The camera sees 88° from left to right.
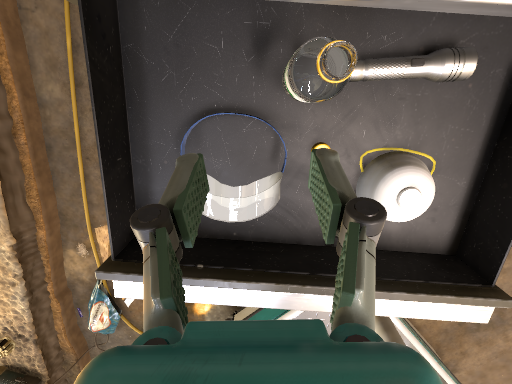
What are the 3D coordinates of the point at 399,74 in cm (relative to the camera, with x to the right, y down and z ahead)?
(20.2, -16.5, 37.4)

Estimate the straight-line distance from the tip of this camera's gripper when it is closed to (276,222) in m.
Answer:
0.36

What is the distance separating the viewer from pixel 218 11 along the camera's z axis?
380mm

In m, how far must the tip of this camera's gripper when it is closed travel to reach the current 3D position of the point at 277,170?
0.32

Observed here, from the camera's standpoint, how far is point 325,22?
0.38 metres

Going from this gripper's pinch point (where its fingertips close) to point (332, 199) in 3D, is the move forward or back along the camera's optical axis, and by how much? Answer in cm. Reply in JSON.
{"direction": "back", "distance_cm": 3.1}

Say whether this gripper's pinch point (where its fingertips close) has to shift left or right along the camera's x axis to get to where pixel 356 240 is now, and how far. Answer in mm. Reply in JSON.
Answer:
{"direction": "right", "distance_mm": 33}

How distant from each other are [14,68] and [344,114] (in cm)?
94.4

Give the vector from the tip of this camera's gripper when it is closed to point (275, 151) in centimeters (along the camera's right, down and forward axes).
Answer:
(3.2, -6.3, 30.7)

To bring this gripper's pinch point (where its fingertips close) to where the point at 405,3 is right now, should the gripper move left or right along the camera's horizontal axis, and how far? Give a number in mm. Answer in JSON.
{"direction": "right", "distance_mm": 101}

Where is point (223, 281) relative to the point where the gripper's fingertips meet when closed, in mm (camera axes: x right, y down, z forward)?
(-49, 138, 260)

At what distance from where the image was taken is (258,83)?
0.41 m

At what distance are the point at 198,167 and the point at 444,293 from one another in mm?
444

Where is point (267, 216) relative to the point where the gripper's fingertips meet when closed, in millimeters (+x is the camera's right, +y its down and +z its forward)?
(20, 49, 346)

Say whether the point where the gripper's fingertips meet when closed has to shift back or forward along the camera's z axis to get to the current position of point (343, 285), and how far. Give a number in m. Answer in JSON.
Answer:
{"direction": "back", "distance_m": 0.060}

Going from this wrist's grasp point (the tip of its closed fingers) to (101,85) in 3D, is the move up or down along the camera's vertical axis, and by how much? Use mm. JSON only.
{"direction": "up", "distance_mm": 139}

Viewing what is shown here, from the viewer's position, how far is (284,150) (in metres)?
0.44

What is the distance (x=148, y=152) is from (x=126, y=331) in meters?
1.06

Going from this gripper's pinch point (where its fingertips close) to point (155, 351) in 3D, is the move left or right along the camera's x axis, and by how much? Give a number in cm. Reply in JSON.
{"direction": "left", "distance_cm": 2.1}

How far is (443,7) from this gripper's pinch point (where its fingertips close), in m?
0.18
